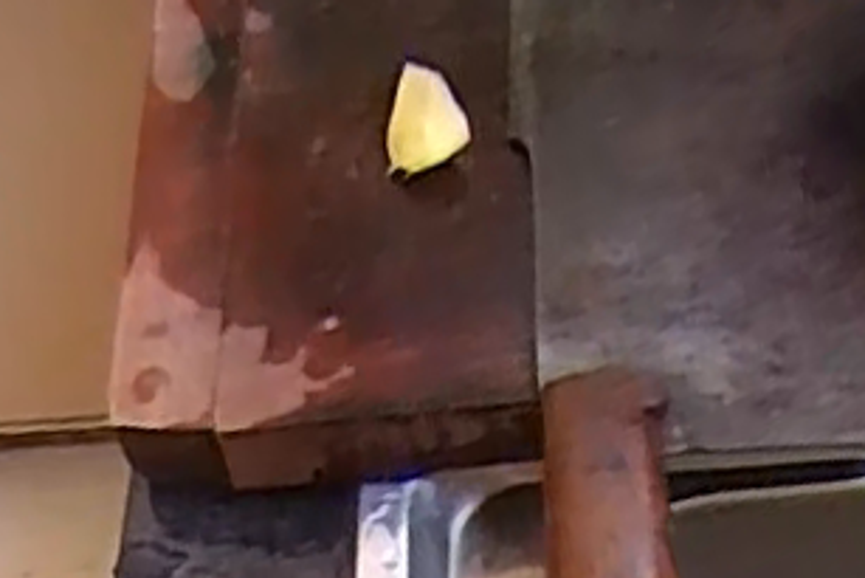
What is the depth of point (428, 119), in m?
0.440
